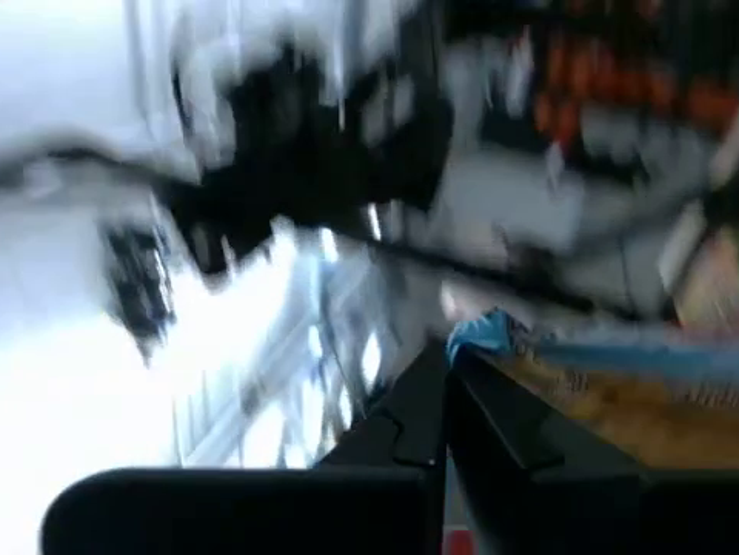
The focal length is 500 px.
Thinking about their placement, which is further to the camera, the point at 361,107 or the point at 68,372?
the point at 68,372

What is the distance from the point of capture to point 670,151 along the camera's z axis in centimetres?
255.4

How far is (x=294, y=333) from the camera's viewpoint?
457.5 cm

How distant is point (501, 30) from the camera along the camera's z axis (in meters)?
0.571

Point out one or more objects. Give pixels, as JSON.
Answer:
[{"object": "packet", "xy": [670, 392]}]

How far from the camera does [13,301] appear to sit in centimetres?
242.2

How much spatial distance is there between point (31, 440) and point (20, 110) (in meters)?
1.673

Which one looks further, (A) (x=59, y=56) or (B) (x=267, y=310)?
(B) (x=267, y=310)

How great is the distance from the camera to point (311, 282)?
472.6 cm

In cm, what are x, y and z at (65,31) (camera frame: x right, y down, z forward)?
(-127.6, -103.1, 214.4)

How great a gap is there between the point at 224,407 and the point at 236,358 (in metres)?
0.390

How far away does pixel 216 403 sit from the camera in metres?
3.833

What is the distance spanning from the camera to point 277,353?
4.419 m

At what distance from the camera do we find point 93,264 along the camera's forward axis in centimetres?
276.2

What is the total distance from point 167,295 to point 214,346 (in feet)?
2.218

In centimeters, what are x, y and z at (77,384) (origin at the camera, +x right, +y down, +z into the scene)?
(-162.5, 59.8, 283.5)

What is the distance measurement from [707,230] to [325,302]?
14.119 feet

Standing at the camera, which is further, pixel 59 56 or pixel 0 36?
pixel 59 56
